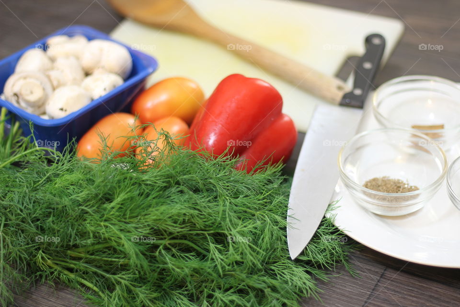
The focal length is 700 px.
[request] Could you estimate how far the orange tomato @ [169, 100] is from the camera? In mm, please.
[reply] 682 millimeters
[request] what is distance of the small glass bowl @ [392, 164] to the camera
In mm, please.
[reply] 643 millimeters
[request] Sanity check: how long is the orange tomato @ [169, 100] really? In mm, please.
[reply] 72 millimeters
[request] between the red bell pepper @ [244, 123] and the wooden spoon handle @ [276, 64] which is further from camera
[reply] The wooden spoon handle
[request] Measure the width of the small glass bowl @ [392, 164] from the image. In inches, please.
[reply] 4 inches
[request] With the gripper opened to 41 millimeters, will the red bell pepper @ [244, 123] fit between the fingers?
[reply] Nope
